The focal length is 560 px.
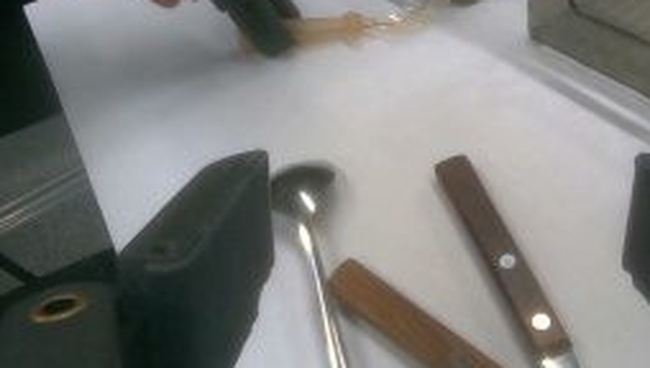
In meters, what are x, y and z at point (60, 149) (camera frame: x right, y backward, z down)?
(-0.636, -1.440, -0.087)

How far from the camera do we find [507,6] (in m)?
0.334

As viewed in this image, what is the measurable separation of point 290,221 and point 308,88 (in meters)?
0.098

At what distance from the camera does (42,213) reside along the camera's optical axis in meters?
1.311

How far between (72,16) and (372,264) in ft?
1.163

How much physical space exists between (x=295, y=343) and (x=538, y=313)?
0.090 meters

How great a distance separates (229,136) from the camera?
0.311m

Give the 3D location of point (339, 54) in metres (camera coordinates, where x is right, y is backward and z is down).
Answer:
(0.009, -0.340, -0.080)

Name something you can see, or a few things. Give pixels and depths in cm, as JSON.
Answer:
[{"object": "metal spoon", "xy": [308, 244], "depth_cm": 24.1}]

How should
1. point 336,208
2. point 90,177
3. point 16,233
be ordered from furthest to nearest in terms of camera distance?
point 16,233, point 90,177, point 336,208

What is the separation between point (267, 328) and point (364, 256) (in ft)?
0.155

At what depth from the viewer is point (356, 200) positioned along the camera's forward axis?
257mm

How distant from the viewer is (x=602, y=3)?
0.304 m

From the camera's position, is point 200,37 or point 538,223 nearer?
point 538,223

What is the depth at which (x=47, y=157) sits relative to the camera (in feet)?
4.699

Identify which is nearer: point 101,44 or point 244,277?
point 244,277

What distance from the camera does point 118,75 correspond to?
38.1 cm

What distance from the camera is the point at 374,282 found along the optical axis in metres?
0.212
